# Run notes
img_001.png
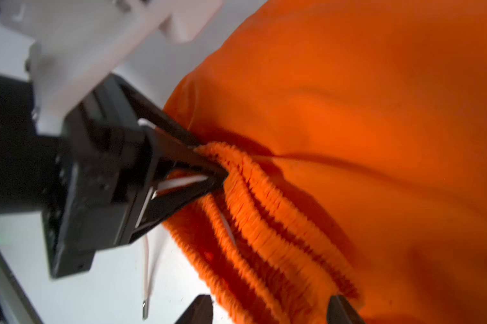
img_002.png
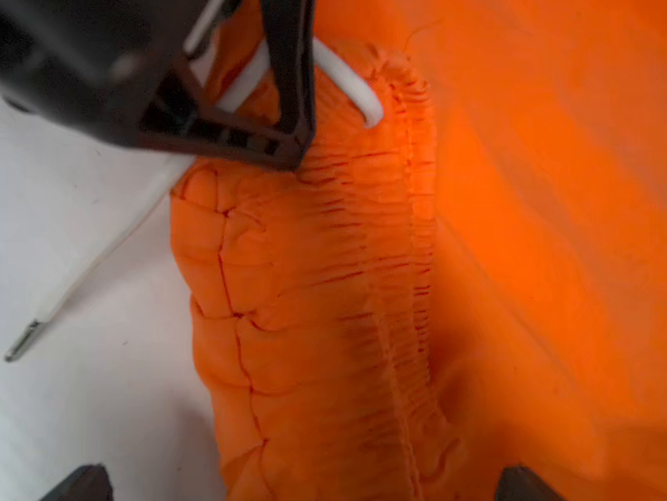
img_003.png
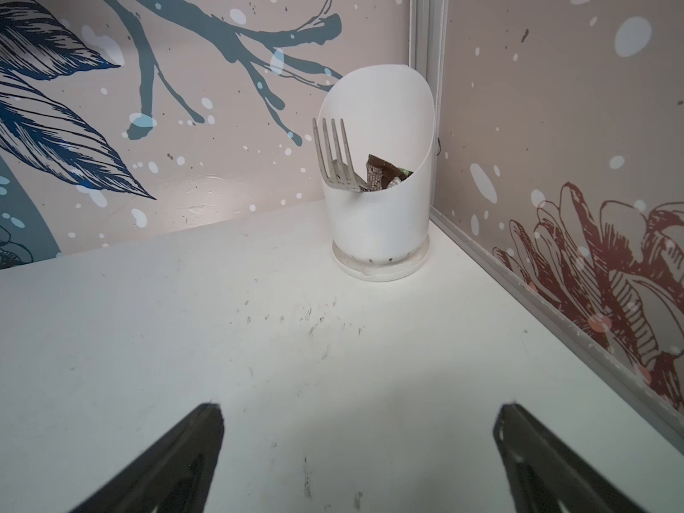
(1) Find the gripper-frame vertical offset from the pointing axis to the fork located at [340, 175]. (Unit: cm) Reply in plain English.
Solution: You need 2.8 cm up.
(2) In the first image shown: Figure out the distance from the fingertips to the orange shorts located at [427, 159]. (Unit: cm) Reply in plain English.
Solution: 13.3 cm, roughly.
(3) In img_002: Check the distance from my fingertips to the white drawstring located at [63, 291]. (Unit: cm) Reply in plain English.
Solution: That's about 9.0 cm.
